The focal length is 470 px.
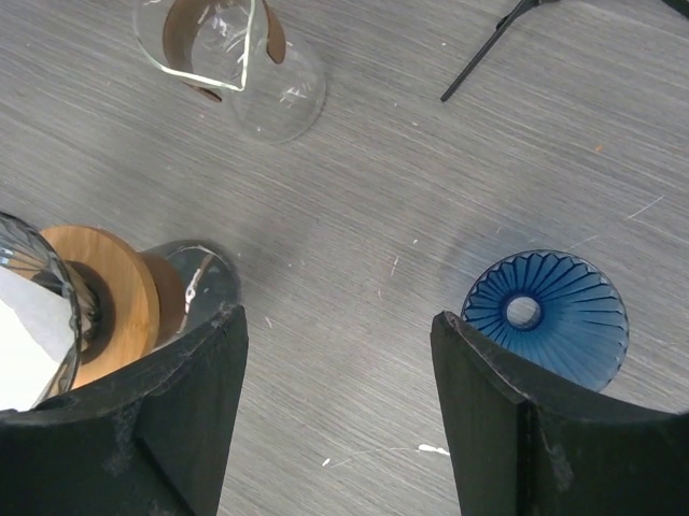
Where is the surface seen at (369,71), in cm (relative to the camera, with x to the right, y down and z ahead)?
(2.0, -14.8, 37.0)

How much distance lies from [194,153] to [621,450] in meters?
0.401

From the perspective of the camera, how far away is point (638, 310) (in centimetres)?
33.5

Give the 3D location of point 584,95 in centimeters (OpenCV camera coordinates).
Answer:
(17.6, -12.0, 34.0)

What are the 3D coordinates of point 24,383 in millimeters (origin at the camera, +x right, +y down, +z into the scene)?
(-119, 47, 172)

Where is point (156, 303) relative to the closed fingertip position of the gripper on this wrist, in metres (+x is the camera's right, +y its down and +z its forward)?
(-0.105, 0.006, 0.116)

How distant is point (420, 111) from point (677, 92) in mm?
182

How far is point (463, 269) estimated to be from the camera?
35.9cm

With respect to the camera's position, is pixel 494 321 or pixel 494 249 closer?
pixel 494 321

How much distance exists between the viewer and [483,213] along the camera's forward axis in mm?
355

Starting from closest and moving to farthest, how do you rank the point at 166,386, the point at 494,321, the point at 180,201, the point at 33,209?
the point at 166,386 → the point at 494,321 → the point at 180,201 → the point at 33,209

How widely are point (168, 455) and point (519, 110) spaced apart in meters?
0.345

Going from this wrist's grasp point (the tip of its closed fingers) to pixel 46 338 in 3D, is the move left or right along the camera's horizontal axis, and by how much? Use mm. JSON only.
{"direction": "left", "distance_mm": 111}

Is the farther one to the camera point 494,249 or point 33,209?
point 33,209

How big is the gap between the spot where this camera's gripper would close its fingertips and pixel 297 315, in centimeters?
23.9

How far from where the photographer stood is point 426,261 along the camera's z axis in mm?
364

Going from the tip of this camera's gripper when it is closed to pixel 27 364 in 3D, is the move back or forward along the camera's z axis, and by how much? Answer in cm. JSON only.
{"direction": "forward", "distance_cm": 2.2}

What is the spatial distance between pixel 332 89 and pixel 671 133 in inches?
9.95

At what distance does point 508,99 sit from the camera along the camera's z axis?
35.1cm

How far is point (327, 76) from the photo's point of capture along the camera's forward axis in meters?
0.377

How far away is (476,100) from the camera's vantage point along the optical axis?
355 mm

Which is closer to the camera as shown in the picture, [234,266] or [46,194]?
[234,266]

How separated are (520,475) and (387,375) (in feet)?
0.993

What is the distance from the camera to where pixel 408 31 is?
364 mm

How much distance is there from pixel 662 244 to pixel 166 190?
0.394 m

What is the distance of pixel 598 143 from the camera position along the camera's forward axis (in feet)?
1.113

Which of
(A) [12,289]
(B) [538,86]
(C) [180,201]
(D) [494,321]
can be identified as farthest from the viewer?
(C) [180,201]
